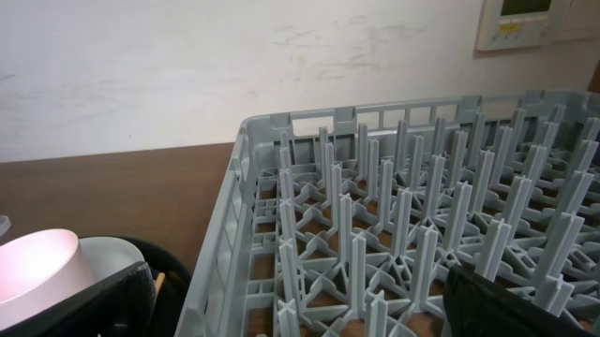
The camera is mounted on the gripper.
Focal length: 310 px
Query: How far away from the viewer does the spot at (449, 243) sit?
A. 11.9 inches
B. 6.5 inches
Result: A
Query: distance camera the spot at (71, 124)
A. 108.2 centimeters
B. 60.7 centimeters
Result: B
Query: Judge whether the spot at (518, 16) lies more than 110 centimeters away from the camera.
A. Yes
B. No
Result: B
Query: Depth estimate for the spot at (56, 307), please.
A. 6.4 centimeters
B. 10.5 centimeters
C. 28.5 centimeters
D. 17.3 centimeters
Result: A
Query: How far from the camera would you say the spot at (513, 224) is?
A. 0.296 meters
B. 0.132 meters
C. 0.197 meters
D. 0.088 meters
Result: A
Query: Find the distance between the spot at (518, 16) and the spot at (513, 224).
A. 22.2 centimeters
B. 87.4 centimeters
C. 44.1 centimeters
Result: C
